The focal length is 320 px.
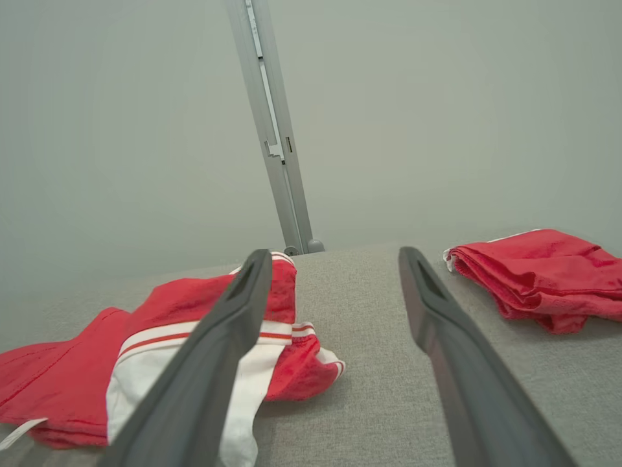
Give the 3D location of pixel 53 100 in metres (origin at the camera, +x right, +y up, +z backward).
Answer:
(-0.545, 0.281, -0.673)

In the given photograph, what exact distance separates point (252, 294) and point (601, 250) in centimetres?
40.3

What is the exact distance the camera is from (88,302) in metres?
0.450

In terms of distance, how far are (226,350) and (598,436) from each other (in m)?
0.255

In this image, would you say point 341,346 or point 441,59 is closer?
point 341,346

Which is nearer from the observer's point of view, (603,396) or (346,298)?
(603,396)

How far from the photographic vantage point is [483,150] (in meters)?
0.662

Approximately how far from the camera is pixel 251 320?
8.7cm

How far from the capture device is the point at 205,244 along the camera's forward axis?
2.548ft

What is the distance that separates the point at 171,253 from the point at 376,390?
2.217 feet

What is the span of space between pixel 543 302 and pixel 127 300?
0.467m

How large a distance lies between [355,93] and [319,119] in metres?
0.089

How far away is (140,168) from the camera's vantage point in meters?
0.719

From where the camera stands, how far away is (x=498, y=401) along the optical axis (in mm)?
60

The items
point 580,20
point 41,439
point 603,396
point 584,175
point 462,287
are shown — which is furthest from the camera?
point 584,175

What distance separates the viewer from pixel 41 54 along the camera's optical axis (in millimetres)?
640

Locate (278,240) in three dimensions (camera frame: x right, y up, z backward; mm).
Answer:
(-76, -18, -763)

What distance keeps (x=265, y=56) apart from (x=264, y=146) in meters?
0.176

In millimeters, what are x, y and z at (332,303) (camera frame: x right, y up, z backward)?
(23, -76, -343)

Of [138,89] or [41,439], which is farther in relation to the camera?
[138,89]

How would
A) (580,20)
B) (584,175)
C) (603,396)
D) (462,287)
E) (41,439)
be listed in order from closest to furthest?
(603,396) < (41,439) < (462,287) < (580,20) < (584,175)

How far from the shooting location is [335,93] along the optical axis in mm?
645

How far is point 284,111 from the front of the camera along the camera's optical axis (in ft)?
2.179
